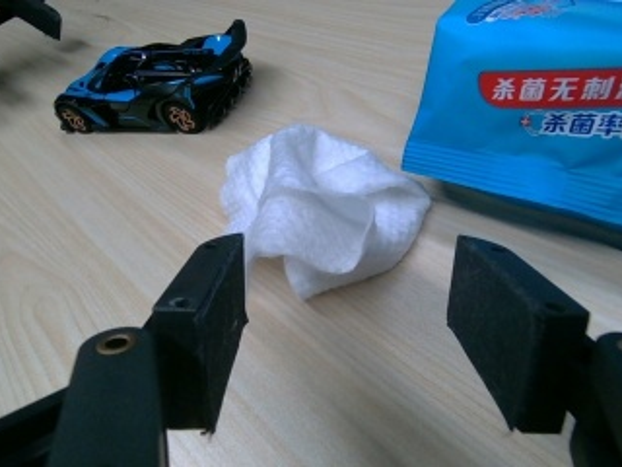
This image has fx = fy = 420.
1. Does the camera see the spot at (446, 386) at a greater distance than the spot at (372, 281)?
No
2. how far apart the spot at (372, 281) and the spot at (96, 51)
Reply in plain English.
Somewhere around 35.9 cm.
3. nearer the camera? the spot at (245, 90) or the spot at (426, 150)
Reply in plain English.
The spot at (426, 150) is closer.
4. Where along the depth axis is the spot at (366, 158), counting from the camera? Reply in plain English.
Roughly 17.0 cm from the viewpoint.
